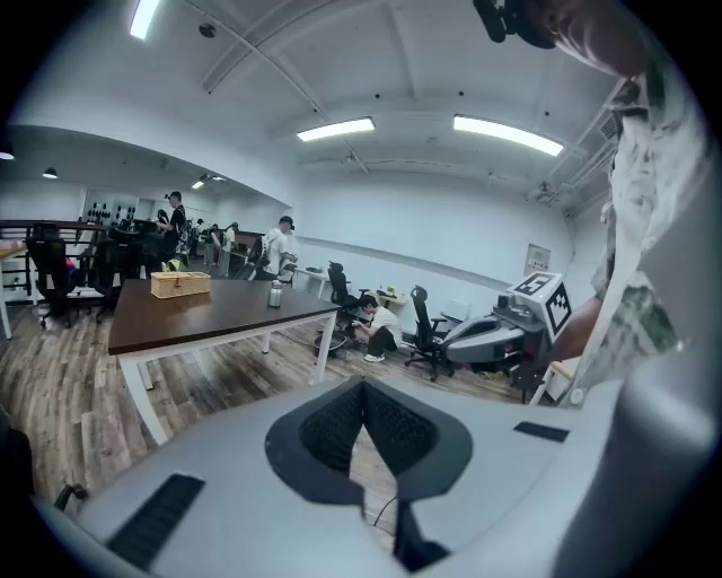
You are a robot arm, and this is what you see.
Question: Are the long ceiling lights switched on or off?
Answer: switched on

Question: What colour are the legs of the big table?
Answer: The table's legs are white.

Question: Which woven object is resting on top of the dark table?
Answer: a wicker basket

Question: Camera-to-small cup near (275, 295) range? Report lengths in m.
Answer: approx. 0.89 m

